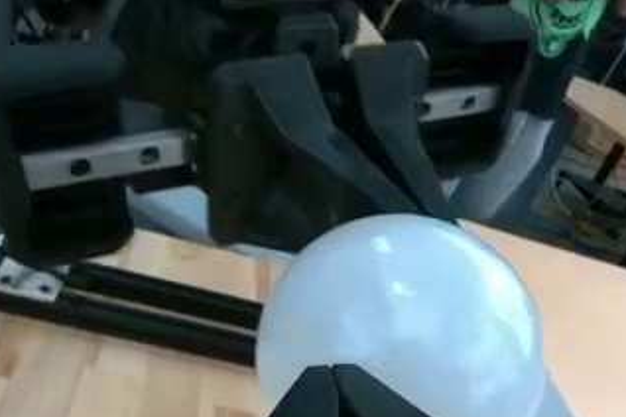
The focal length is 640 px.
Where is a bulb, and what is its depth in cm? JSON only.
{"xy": [402, 301], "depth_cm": 13.3}
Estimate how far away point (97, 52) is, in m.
0.172
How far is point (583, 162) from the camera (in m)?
3.769
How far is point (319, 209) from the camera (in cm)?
18.3
